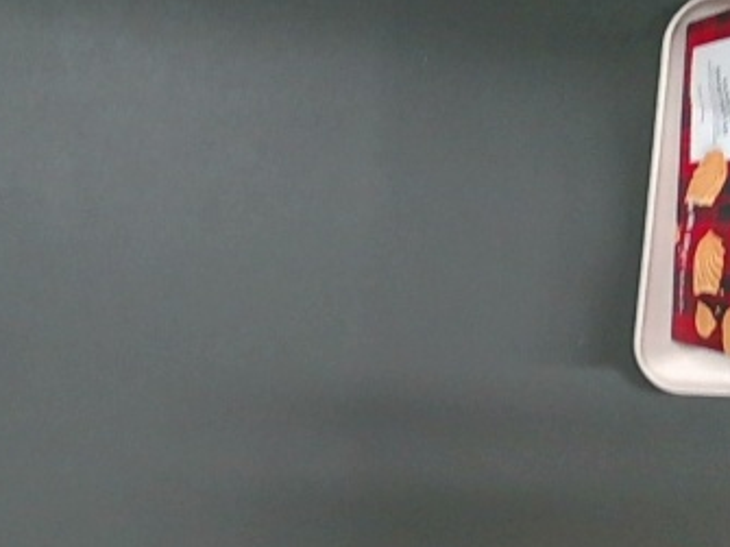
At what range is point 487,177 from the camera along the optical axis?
23.04 inches

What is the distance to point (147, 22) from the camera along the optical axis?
550 millimetres

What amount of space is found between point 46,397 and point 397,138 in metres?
0.299

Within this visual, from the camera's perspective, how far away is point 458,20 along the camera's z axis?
0.574 meters

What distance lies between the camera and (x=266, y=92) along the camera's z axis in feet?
1.847

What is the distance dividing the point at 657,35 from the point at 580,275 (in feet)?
0.542

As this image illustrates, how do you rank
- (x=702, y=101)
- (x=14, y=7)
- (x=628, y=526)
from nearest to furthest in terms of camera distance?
(x=14, y=7)
(x=702, y=101)
(x=628, y=526)

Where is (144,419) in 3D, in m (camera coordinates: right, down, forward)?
(-0.153, 0.102, 0.572)

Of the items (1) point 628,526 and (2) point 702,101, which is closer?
(2) point 702,101

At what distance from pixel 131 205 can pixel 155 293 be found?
0.061 meters

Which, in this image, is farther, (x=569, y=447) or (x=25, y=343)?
(x=569, y=447)

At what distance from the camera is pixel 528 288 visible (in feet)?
1.952

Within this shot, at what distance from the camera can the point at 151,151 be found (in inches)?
21.93

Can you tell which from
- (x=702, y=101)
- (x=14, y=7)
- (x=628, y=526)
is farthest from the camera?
(x=628, y=526)

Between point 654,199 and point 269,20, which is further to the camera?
point 654,199

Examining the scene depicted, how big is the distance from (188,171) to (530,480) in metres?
0.320

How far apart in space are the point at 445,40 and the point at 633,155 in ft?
0.487

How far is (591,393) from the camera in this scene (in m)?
0.606

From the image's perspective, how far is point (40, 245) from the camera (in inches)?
21.79

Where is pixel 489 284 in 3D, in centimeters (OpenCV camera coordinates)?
(8.3, 0.8, 59.1)

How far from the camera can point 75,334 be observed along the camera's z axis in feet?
1.842

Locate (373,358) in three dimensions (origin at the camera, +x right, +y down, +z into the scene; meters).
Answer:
(0.005, 0.059, 0.586)

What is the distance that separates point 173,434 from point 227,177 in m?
0.182
